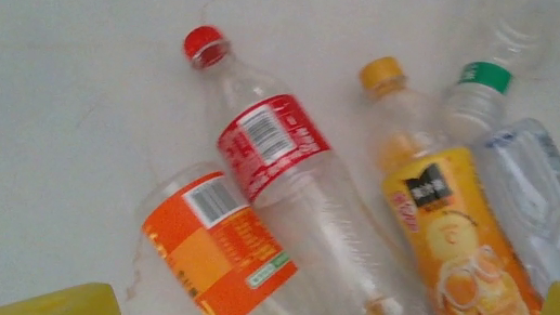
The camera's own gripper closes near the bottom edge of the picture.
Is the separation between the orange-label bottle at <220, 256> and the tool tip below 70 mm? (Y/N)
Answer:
N
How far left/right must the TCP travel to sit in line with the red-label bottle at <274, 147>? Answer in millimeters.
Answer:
left by 31 mm
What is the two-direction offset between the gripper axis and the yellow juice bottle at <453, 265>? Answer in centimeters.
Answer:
right by 7.0 cm and down by 9.1 cm
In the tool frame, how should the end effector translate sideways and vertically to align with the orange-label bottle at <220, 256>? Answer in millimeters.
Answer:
left by 57 mm and down by 78 mm
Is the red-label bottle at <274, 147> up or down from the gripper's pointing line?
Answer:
down
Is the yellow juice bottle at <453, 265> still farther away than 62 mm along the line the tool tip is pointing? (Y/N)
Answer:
Y
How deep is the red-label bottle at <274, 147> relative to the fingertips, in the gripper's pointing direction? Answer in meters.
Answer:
about 0.153 m
